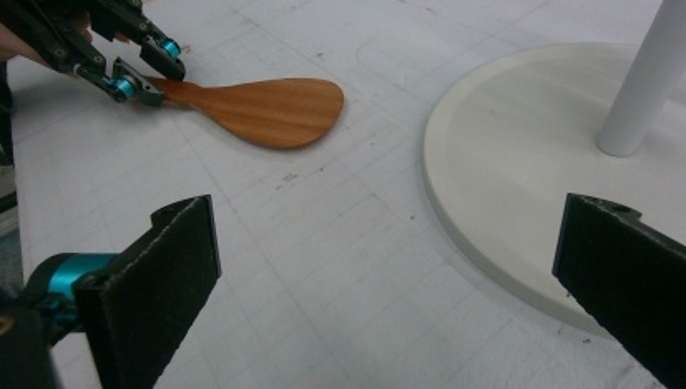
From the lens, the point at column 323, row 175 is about 0.230 meters away.
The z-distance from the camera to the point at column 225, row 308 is 0.183 meters.
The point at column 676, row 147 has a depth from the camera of 0.186 meters.
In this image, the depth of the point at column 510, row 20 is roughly 0.309 meters.
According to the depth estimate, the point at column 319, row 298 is 0.178 meters from the camera.
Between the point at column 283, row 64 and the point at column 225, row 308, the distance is 0.225 meters.
